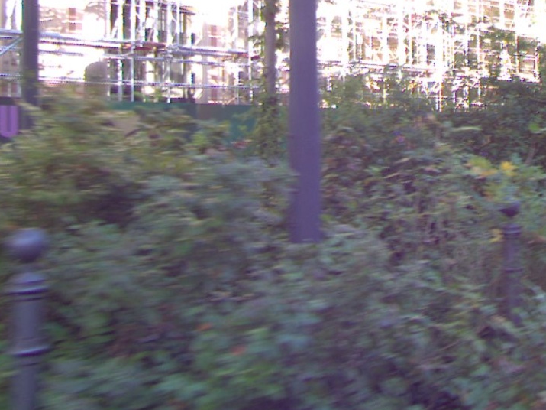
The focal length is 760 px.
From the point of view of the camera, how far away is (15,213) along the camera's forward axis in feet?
11.9

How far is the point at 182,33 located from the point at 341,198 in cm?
1944

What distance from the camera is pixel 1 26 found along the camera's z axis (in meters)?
20.2

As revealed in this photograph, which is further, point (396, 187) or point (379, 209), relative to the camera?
point (379, 209)

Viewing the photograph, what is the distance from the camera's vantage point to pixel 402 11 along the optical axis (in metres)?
26.4

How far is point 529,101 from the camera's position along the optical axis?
682 cm

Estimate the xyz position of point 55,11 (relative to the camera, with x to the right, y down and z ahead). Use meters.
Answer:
(-5.88, -5.10, 20.95)

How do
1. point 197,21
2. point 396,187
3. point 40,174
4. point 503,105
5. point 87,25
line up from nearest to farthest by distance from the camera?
point 40,174
point 396,187
point 503,105
point 87,25
point 197,21

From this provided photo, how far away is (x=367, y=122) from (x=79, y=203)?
12.1 feet

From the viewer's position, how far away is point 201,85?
23698 millimetres

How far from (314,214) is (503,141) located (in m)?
2.41

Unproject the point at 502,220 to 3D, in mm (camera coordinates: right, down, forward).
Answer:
(1720, 115, 5558)

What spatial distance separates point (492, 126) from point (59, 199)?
13.7ft

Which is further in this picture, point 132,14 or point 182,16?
point 182,16

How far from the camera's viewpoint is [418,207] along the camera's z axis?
4.60m

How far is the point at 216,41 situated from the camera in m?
23.8

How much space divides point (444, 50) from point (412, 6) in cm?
1842

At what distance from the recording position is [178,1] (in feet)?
76.3

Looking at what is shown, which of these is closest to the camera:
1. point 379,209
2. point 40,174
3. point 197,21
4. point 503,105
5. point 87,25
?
point 40,174

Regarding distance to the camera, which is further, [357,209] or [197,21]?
[197,21]

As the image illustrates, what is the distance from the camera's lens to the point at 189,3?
19.8m

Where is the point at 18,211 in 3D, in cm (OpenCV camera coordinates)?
(-116, 2, 367)

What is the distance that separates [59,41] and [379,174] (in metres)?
14.8
